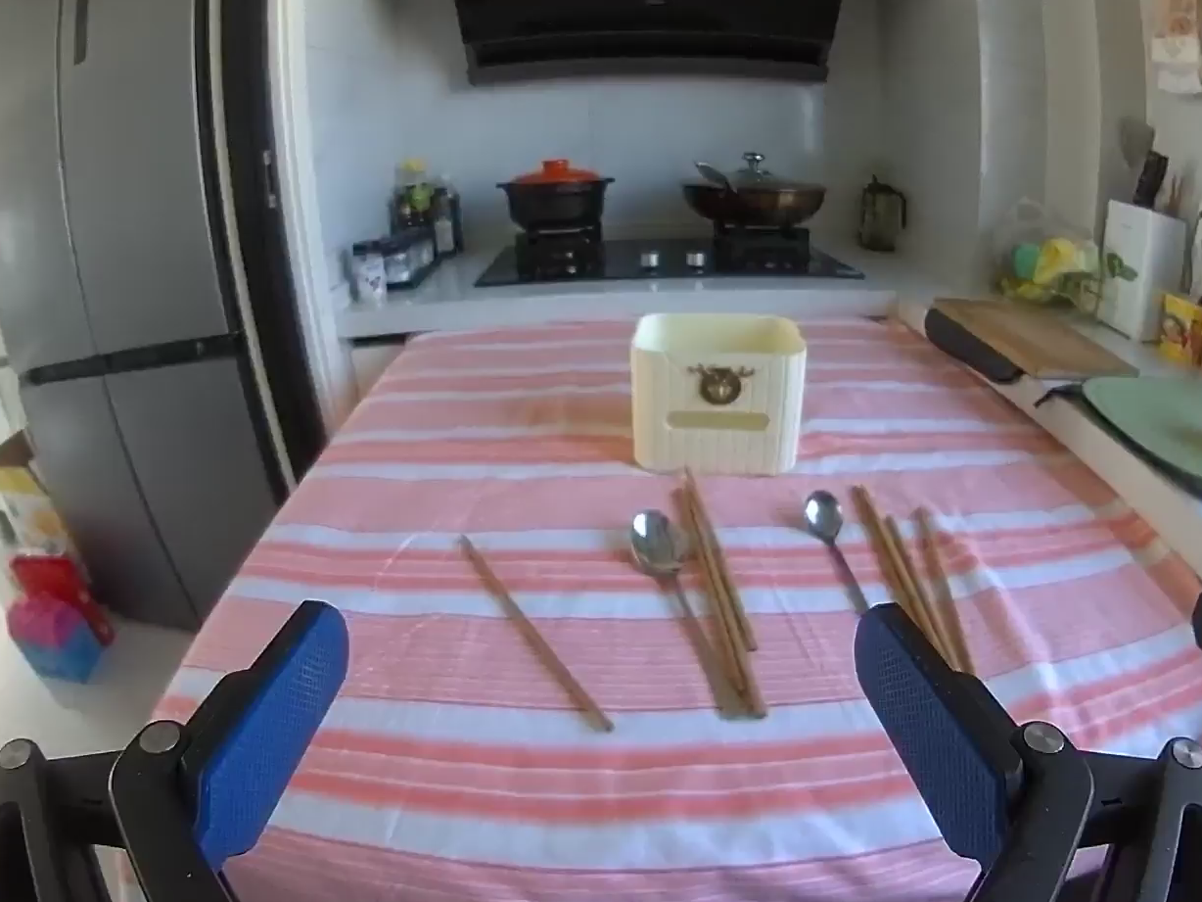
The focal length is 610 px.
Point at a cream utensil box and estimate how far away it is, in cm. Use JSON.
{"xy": [715, 385], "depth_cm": 53.7}
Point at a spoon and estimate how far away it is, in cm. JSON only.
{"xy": [824, 518], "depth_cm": 48.4}
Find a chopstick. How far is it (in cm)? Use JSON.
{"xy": [579, 694], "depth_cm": 35.3}
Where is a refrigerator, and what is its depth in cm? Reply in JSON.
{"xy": [155, 438], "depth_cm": 105.9}
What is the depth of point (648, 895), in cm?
23.6
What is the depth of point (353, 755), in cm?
30.4
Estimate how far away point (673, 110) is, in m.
1.367
